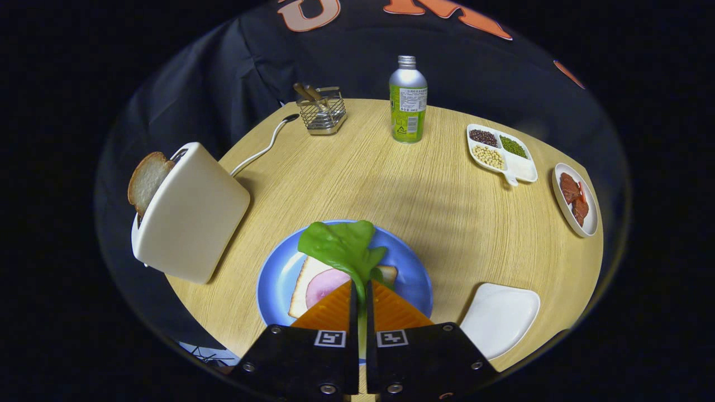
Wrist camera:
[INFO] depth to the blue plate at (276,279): 205 millimetres
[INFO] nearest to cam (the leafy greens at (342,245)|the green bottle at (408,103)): the leafy greens
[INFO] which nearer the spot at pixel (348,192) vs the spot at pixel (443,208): the spot at pixel (443,208)
